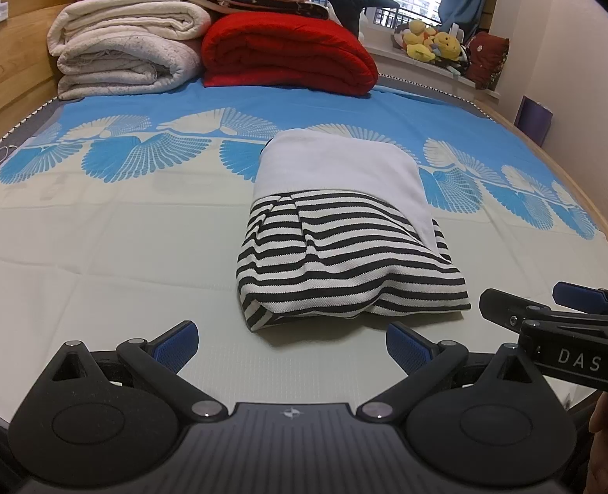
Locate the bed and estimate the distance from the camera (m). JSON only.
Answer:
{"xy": [106, 234], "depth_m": 0.318}

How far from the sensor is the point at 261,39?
68.5 centimetres

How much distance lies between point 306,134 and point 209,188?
0.163 m

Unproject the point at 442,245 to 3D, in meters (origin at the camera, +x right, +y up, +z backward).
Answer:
(0.179, 0.003, -0.347)

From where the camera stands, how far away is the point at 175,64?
66.7cm

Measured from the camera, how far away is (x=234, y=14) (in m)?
0.691

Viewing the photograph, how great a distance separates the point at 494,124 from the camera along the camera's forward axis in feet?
3.540

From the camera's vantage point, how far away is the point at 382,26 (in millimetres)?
1652

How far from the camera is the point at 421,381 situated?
0.232 ft

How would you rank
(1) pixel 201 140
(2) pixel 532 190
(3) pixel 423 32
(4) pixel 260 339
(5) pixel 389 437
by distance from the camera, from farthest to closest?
(3) pixel 423 32 → (2) pixel 532 190 → (1) pixel 201 140 → (4) pixel 260 339 → (5) pixel 389 437

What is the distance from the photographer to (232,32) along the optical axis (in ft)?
2.137

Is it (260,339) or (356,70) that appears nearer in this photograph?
(260,339)

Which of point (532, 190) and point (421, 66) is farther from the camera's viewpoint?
point (421, 66)

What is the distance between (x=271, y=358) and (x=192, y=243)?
170 mm

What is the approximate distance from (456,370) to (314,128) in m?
0.633

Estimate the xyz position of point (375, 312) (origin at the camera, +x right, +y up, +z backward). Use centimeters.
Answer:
(7.0, -6.3, -27.2)

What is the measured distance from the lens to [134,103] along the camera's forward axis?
0.652 m

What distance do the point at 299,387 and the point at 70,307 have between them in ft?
0.852
